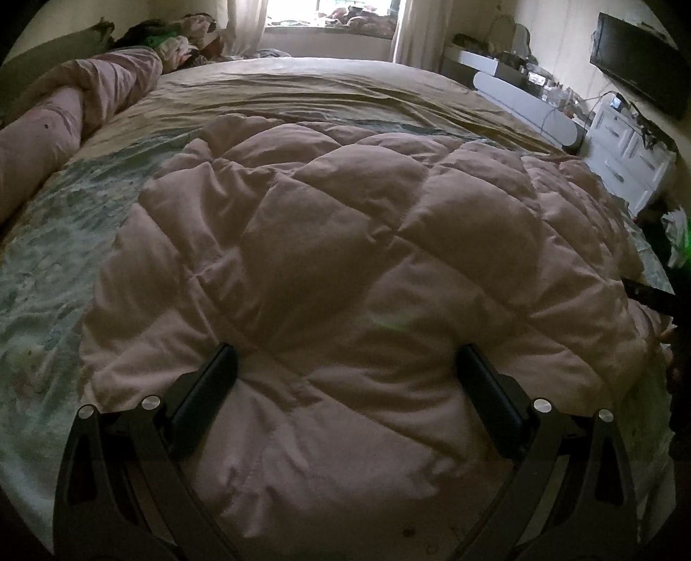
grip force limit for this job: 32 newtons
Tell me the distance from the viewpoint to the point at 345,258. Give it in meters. 0.103m
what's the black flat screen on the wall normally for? it looks like a tv, so it's for watching shows and films.
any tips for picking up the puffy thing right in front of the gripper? pinch a good fold of the fabric and lift it slowly so it doesn't slip or snag.
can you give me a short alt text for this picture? a gripper's view of a messy bedroom, with something padded and quilted lying across a big bed.
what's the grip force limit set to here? 32 newtons
